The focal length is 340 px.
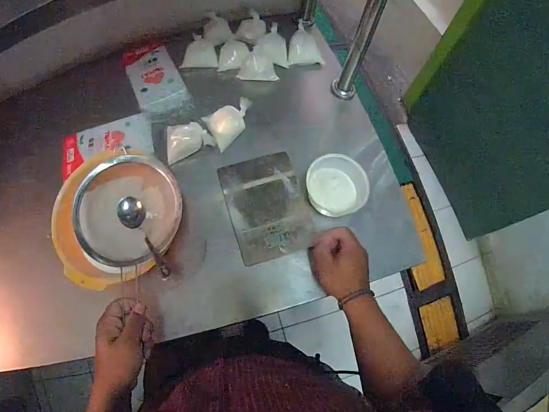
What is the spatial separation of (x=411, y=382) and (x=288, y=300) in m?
0.258

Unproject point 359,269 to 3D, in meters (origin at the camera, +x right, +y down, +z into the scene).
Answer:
(0.136, 0.098, 0.515)

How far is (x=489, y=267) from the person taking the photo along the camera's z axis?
1.314 m

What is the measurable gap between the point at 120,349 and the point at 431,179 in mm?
1498

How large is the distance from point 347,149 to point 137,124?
42.8cm

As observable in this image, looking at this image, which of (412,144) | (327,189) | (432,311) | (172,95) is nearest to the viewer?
(327,189)

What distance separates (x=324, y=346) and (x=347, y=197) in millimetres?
891

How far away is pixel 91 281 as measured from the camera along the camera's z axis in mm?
457

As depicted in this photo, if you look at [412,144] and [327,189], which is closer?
[327,189]

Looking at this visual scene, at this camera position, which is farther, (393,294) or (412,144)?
(412,144)

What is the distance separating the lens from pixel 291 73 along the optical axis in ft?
2.327

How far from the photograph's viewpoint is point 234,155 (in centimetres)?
63.2

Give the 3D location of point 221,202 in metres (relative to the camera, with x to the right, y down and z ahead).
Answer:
(-0.095, -0.006, 0.595)

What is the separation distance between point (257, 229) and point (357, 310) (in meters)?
0.223

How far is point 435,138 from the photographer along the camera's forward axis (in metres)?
1.446

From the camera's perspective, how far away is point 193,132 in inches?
23.75

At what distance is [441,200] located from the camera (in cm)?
142.8

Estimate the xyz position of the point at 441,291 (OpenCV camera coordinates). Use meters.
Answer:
(0.761, 0.359, 1.337)

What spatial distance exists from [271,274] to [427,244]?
110.1cm

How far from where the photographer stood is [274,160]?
24.82 inches

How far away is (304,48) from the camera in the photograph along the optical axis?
70.8 cm

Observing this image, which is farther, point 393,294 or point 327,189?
point 393,294

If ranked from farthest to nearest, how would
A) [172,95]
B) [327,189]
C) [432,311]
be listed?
[432,311], [172,95], [327,189]
